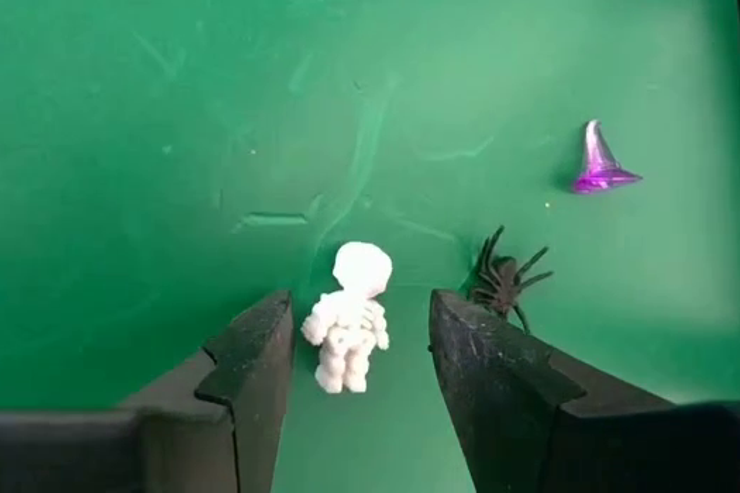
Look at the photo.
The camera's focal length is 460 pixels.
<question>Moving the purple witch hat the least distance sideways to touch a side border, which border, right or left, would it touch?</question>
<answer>Right.</answer>
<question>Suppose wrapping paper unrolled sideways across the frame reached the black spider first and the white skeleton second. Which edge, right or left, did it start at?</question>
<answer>Right.</answer>
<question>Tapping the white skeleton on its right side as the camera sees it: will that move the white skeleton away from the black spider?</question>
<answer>Yes.</answer>
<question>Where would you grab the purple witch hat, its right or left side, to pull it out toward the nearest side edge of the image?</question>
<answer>Right.</answer>
